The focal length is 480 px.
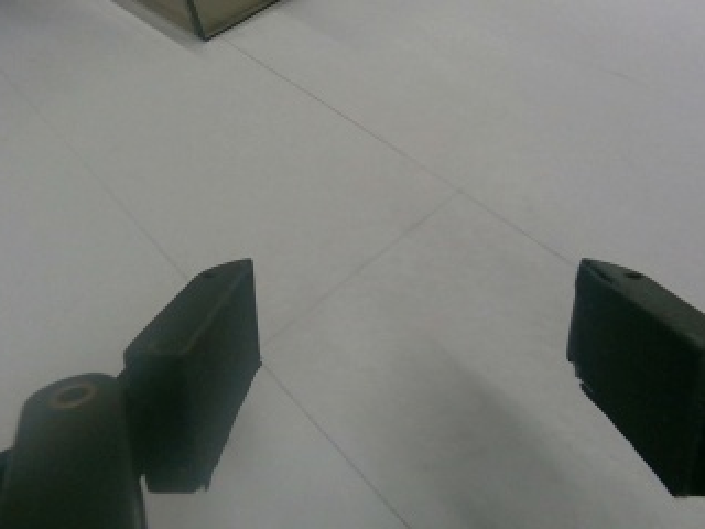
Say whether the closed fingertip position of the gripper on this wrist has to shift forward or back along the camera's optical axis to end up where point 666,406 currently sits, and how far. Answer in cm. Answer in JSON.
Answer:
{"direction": "back", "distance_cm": 4.1}

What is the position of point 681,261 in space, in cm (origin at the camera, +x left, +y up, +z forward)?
(-10.9, 0.1, 15.4)

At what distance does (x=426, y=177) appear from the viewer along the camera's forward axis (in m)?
0.180

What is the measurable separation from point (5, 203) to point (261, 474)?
0.471 feet

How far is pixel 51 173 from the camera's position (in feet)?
0.625

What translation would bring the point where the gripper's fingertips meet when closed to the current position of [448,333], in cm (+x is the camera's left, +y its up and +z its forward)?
(-1.5, -1.4, 3.0)

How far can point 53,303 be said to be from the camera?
15.4 cm

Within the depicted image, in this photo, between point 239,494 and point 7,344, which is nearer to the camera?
point 239,494

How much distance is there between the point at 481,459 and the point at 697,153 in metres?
0.154

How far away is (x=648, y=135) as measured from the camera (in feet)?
0.623

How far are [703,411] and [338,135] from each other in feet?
0.526

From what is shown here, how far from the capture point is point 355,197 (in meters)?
0.176

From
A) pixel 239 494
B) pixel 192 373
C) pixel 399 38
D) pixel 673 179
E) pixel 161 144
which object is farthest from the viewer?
pixel 399 38

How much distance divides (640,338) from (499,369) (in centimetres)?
6.1

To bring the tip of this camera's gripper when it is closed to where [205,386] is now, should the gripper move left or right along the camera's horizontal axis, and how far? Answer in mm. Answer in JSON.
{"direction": "left", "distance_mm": 35}

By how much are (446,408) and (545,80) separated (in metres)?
0.162

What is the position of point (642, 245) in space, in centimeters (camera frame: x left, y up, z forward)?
(-9.8, 0.6, 15.8)

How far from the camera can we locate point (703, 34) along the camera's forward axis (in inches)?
9.19

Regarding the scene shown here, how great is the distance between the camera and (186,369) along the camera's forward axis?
6.6 centimetres

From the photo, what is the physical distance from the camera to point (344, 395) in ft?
0.433

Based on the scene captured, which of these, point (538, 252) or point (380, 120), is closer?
point (538, 252)

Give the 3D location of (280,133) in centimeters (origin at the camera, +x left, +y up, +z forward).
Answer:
(2.9, 5.4, 19.8)

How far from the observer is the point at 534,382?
13.2 cm

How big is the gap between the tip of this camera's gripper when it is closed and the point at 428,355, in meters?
0.034

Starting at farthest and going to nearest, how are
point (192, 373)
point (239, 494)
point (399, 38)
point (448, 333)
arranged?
point (399, 38) > point (448, 333) > point (239, 494) > point (192, 373)

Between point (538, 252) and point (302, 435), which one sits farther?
point (538, 252)
